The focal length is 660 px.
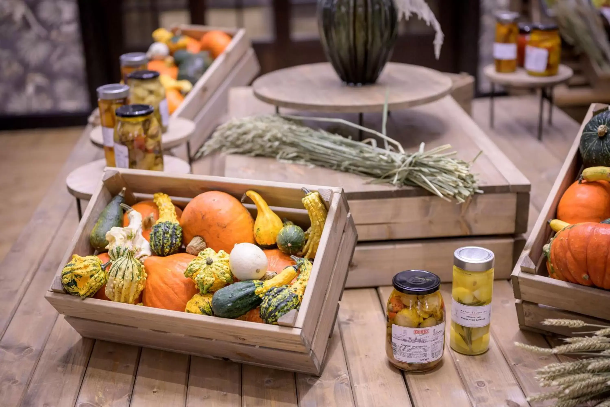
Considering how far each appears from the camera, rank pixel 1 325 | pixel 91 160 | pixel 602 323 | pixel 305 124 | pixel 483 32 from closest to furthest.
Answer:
pixel 602 323, pixel 1 325, pixel 305 124, pixel 91 160, pixel 483 32

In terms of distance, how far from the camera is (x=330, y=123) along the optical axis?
274 centimetres

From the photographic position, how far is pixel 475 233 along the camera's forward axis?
82.4 inches

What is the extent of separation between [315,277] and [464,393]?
46cm

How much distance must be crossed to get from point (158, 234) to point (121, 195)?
0.20 m

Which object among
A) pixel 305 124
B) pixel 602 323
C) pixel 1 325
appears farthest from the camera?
pixel 305 124

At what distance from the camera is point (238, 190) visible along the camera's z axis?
181 cm

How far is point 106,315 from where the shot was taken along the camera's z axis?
165 cm

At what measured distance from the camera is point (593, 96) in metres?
3.82

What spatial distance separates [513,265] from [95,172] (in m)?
1.39

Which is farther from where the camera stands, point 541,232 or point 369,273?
point 369,273

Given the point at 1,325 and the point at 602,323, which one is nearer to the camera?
the point at 602,323

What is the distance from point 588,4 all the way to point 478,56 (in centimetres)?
90

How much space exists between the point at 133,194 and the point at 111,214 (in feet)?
0.53

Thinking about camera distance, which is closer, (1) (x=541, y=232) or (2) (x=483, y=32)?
(1) (x=541, y=232)

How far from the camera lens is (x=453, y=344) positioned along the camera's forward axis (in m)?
1.75

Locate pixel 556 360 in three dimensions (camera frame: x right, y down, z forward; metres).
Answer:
(0.65, 0.40, 1.71)

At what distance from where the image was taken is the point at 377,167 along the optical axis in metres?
2.14

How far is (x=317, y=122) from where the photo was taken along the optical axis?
2.76 m

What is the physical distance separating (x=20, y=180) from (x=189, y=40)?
1216mm

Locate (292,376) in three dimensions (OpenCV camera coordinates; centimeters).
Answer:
(-3, 44, 167)

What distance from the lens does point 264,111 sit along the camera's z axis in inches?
118

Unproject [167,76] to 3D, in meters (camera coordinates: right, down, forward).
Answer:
(-0.67, -0.62, 3.23)
